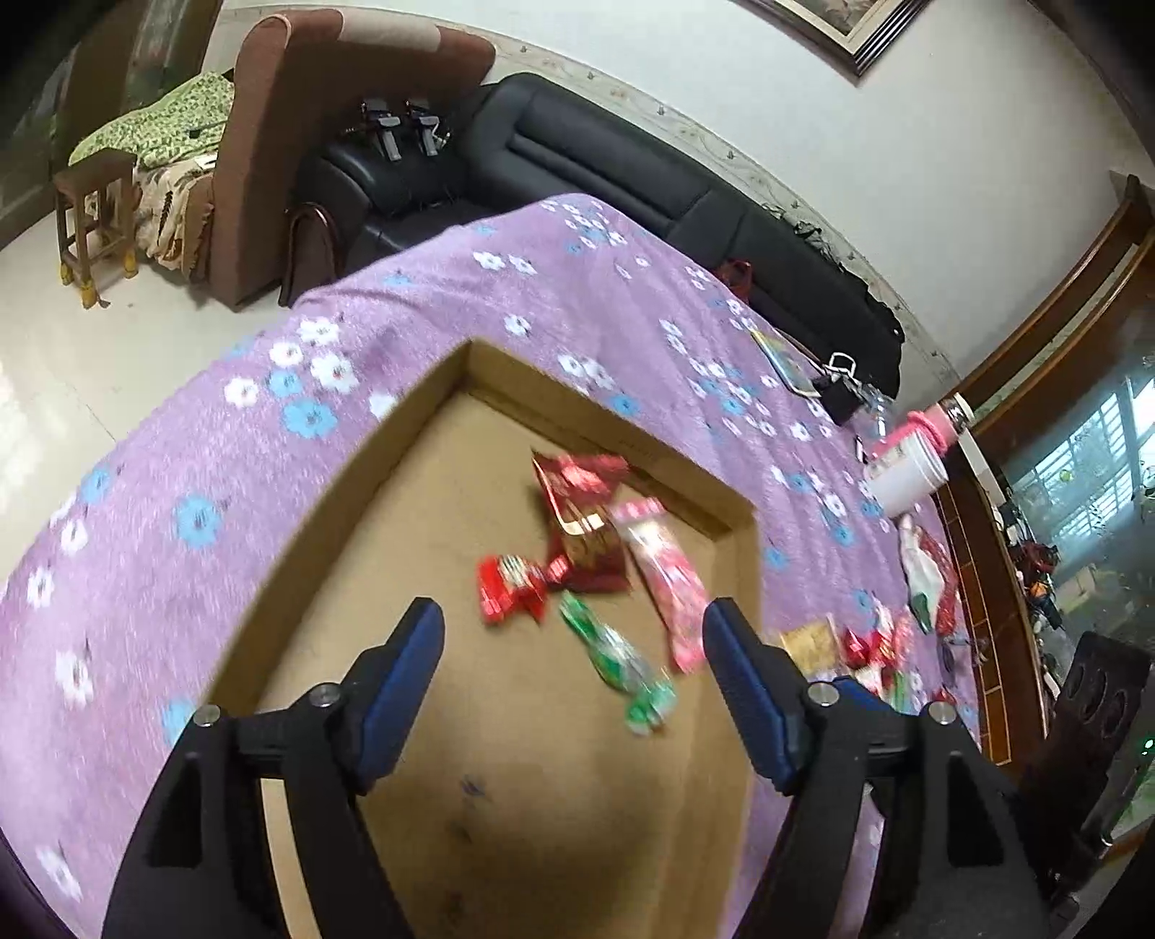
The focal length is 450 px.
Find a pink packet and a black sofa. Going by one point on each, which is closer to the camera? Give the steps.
Pink packet: at (664, 578), depth ≈ 22.1 cm
Black sofa: at (613, 172), depth ≈ 115.7 cm
Comparison: 22.1 < 115.7
Closer: pink packet
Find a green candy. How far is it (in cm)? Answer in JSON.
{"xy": [613, 661], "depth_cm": 18.6}
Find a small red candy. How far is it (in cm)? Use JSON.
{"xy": [510, 584], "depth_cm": 18.1}
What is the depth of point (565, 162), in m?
1.148
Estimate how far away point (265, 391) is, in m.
0.176
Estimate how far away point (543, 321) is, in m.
0.320
